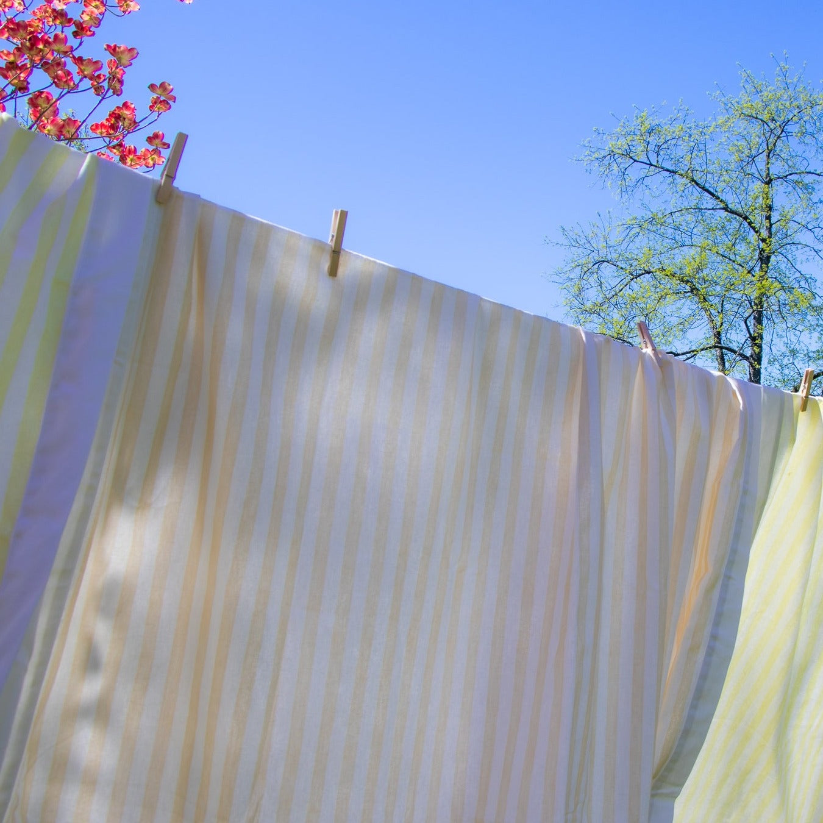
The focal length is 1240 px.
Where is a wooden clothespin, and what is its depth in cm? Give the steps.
Location: (171, 169)
Endpoints: (160, 202), (182, 131)
Size in the image = √((182 - 160)² + (202 - 131)²) = 74 px
True size ≈ 7.2 cm
Distance from the camera = focal length × true size / size in the image = 1240 × 7.2 / 74 = 120.6 cm
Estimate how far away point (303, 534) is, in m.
1.277
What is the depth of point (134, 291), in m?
1.168
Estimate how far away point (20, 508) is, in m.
1.103
